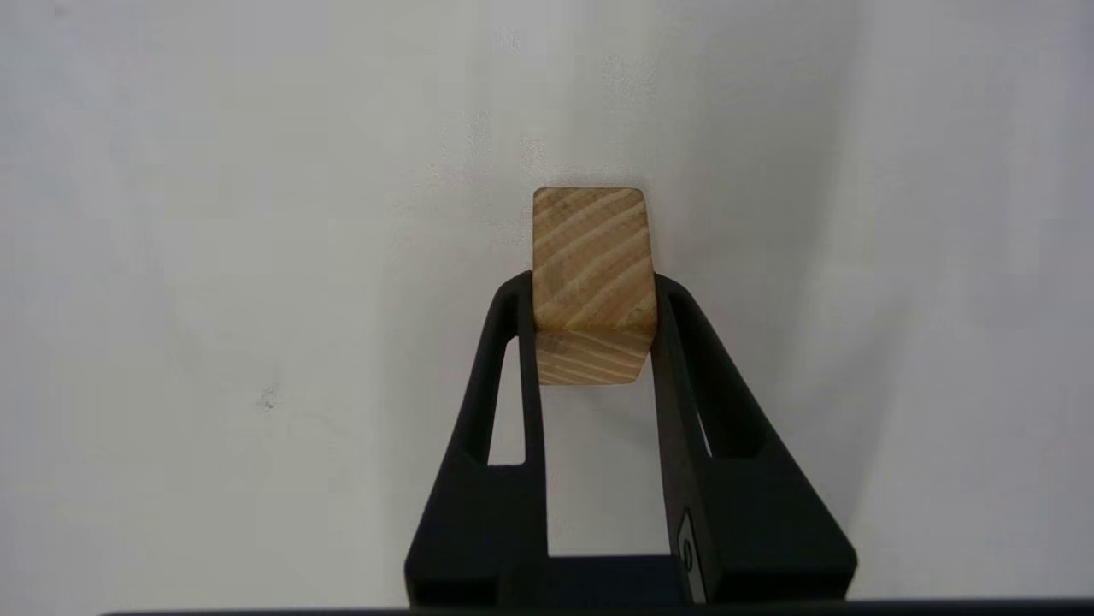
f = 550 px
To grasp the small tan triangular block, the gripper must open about 25 millimeters.
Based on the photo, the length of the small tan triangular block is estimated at 47 millimeters.
